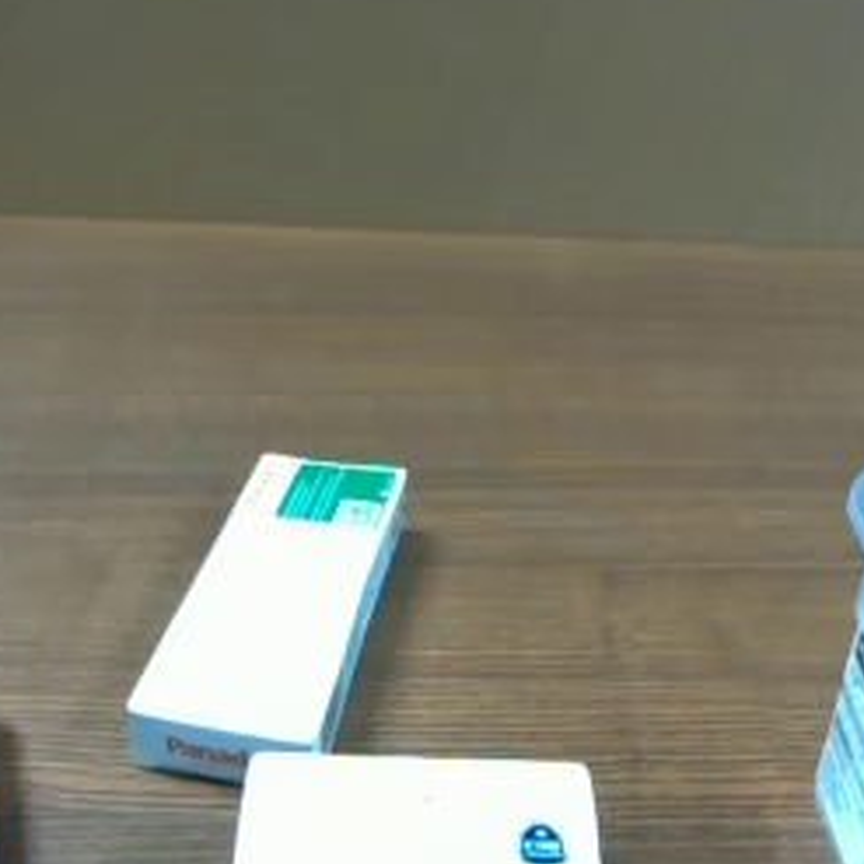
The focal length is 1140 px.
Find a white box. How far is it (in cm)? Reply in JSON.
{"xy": [250, 673], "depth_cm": 30.1}
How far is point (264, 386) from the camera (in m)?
0.47
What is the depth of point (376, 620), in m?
0.36
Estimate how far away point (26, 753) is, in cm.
30.3
